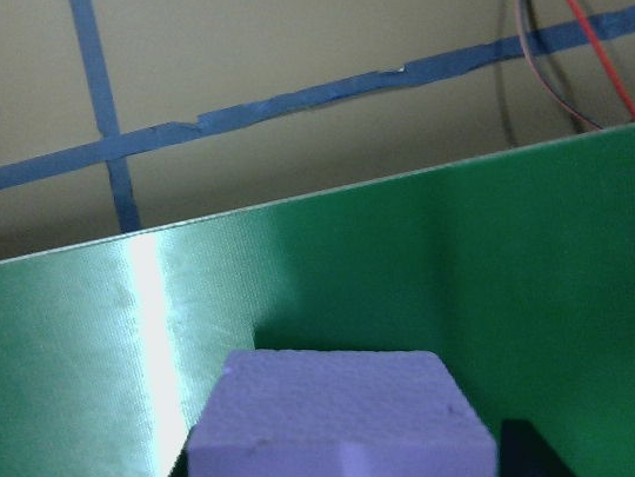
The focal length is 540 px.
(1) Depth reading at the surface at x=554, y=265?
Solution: 15.4 centimetres.
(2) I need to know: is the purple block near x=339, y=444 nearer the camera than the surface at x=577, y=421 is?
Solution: Yes.
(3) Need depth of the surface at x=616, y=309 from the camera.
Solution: 15.3 centimetres.
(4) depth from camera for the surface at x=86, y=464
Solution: 18.1 centimetres.
